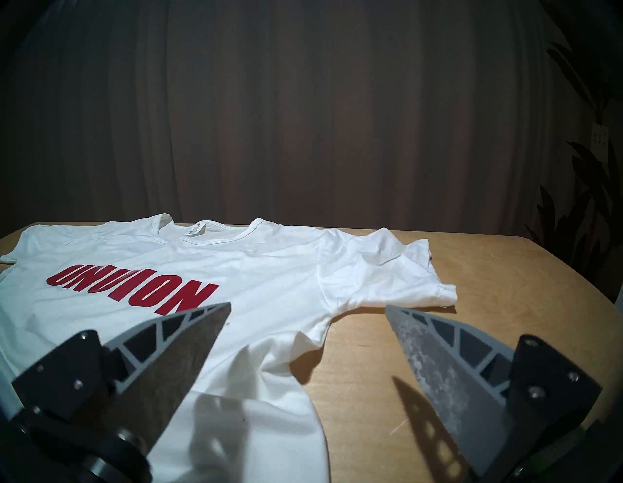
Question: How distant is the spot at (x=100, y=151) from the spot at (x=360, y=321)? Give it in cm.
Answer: 143.3 centimetres

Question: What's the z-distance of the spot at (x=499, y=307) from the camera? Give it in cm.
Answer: 20.4 centimetres

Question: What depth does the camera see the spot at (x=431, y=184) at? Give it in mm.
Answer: 915 millimetres

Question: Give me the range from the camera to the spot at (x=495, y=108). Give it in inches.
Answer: 30.2 inches

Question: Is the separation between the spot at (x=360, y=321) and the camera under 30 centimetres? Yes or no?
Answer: yes

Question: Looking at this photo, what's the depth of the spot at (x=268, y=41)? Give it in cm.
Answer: 80.4 centimetres

